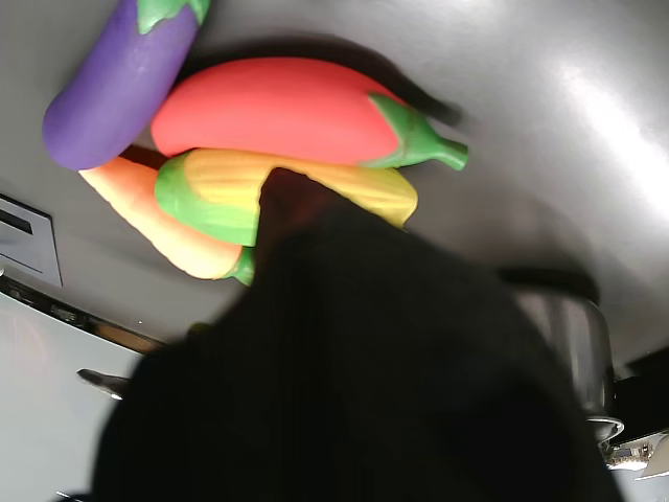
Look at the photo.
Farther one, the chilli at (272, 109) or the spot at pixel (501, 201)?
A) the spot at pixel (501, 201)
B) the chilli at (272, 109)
A
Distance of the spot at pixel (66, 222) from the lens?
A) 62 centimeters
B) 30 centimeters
B
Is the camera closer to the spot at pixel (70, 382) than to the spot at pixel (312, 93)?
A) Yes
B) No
B
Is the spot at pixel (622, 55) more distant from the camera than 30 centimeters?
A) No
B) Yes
A
